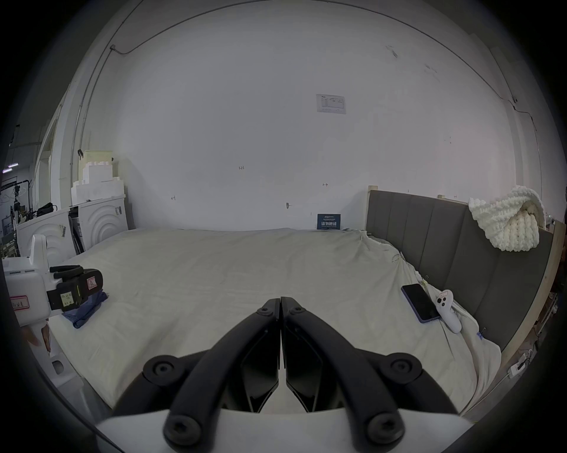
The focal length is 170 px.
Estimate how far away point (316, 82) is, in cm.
95.2
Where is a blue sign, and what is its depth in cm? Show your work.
Location: (325, 221)
Edge pixels: (317, 221), (340, 221)
Apparent size = 340 − 317 = 23 px
Actual size ≈ 17.3 cm
Depth = focal length × actual size ÷ apparent size = 170 × 17.3 ÷ 23 = 127.9 cm
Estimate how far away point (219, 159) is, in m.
1.14
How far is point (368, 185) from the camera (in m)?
1.14
